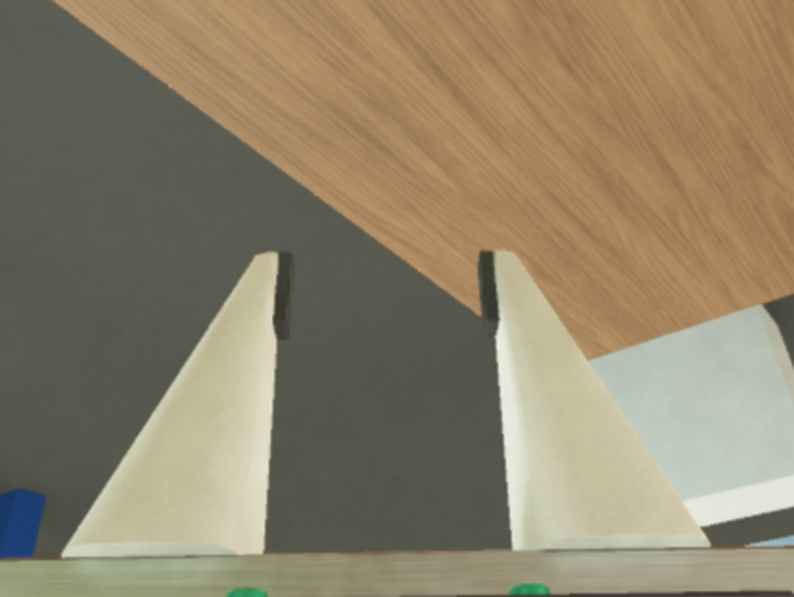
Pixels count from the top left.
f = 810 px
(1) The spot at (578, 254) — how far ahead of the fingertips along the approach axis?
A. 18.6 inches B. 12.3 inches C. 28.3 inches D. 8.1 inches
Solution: D. 8.1 inches
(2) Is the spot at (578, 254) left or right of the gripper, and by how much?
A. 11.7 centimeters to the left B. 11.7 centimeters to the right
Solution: B. 11.7 centimeters to the right
